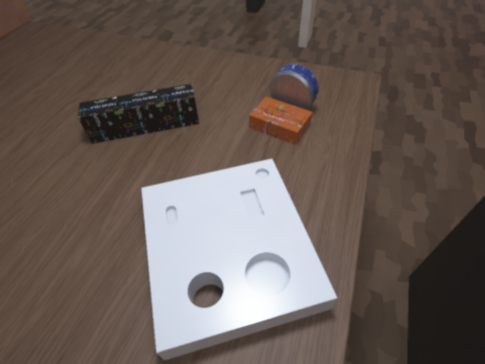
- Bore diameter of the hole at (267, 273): 52 mm
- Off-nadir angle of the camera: 40 deg
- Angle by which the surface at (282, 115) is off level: 0 deg
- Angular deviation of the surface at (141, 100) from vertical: 89 deg
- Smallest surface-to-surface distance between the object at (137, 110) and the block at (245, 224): 155 mm
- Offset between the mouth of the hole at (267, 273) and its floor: 17 mm
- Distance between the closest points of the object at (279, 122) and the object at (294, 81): 9 mm
